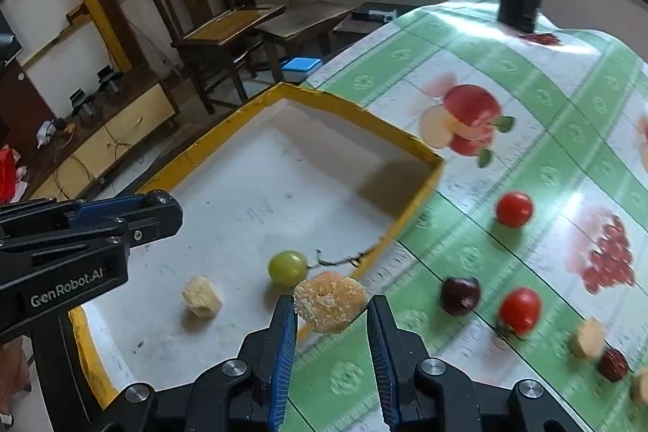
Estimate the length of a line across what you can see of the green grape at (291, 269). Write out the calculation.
Actual size ≈ 2.8 cm
Edges: (268, 269), (308, 269)
Apparent size = 308 − 268 = 40 px
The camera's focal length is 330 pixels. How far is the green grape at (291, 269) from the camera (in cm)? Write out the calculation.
Distance = focal length × actual size ÷ apparent size = 330 × 2.8 ÷ 40 = 23.1 cm
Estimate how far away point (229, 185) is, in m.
0.286
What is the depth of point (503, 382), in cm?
17.5
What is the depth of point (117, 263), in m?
0.102
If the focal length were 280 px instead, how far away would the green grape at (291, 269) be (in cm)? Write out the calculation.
Distance = focal length × actual size ÷ apparent size = 280 × 2.8 ÷ 40 = 19.6 cm
